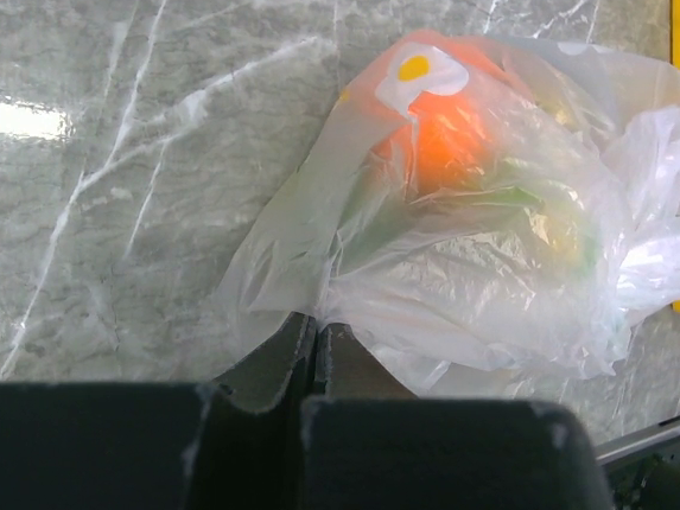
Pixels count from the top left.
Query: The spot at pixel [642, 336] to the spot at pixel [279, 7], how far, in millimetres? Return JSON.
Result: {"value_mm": 472}
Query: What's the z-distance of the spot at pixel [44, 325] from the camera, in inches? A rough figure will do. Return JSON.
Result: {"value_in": 8}
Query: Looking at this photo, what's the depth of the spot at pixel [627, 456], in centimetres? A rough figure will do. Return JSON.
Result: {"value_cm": 47}
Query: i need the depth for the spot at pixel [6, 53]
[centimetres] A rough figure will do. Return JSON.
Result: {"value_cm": 19}
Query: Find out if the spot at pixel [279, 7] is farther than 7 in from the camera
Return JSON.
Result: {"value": true}
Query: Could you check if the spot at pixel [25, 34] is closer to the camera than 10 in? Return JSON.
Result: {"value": true}
